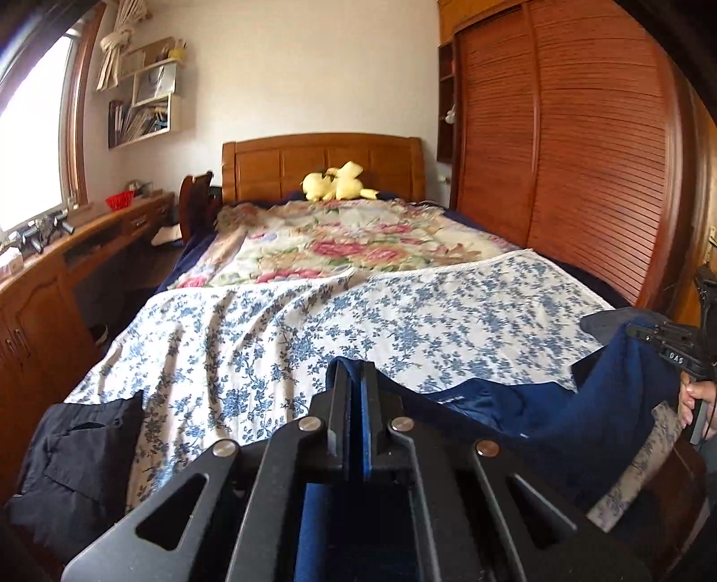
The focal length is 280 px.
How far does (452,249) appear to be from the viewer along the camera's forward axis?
1.069m

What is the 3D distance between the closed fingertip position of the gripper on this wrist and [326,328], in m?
0.472

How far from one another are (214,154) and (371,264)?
1551mm

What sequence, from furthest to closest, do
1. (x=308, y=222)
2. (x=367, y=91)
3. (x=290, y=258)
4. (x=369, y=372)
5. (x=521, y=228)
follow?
(x=367, y=91), (x=308, y=222), (x=521, y=228), (x=290, y=258), (x=369, y=372)

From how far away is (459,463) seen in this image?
62 millimetres

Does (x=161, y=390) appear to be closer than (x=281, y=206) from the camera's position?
Yes

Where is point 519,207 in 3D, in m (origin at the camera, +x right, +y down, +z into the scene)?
(0.814, -0.446, 1.141)

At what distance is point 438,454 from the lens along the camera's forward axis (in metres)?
0.063

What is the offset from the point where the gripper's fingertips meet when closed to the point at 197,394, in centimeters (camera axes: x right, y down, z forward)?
(-27.3, 13.5, 26.8)

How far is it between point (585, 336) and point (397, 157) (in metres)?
1.744

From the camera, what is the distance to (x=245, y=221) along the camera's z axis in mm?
1381

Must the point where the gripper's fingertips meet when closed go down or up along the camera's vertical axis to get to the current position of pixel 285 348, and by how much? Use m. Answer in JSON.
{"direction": "down", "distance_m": 0.068}

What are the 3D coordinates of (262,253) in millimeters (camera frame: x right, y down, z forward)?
(-363, -172, 1025)

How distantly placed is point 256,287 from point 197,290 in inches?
7.83

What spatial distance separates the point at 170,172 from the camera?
1.544 m

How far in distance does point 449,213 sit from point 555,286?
0.993 metres

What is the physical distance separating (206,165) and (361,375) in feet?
6.864

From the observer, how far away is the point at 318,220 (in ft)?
4.768

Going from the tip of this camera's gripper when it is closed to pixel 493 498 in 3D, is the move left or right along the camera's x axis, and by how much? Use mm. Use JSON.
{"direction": "right", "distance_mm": 32}

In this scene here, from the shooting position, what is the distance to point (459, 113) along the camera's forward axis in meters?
1.395

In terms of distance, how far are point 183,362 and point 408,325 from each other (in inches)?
19.33

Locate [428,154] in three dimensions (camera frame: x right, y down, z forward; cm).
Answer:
(58.2, -114.1, 192.9)

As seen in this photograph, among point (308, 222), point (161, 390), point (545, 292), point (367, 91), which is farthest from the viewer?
point (367, 91)

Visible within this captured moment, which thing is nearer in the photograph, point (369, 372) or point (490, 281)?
point (369, 372)

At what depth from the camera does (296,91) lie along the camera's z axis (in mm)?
1507

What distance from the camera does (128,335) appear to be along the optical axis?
515 mm

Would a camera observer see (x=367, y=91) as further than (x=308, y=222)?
Yes
